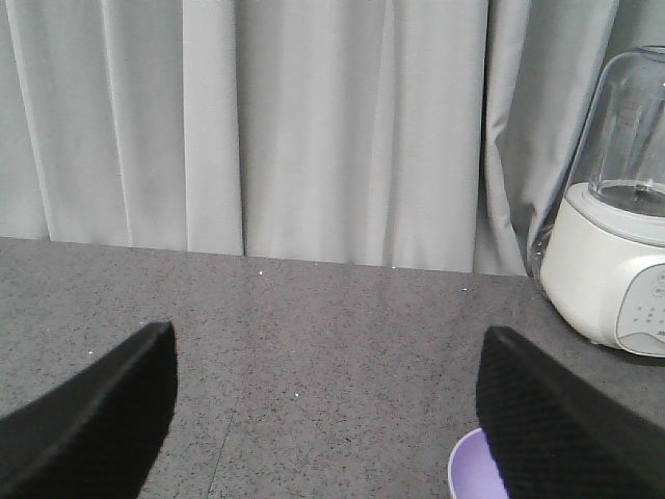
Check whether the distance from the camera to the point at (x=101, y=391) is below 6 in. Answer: yes
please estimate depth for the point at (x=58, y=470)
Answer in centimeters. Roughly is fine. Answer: 6
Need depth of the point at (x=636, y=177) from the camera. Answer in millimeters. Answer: 687
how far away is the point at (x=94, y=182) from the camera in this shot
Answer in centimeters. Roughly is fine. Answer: 82
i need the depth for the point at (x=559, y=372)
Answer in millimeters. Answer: 95
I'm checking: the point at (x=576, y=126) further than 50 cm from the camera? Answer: yes
